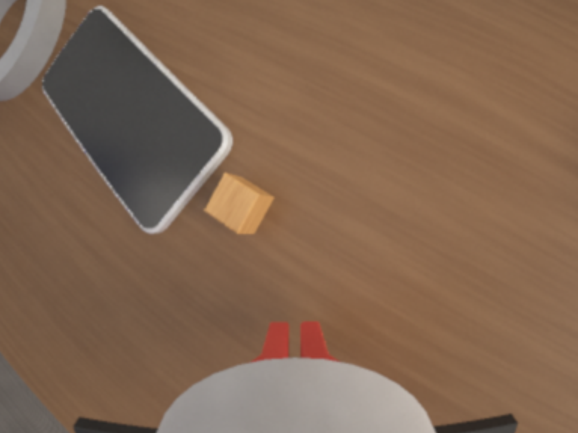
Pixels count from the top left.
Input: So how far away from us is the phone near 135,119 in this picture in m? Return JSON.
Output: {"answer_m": 0.229}
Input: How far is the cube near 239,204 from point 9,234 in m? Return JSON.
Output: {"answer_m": 0.194}
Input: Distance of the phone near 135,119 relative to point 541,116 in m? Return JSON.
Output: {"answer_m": 0.206}
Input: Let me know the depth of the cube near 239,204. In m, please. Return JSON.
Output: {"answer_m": 0.194}
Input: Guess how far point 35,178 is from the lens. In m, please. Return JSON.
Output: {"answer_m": 0.265}
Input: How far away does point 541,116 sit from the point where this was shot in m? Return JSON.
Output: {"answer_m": 0.172}
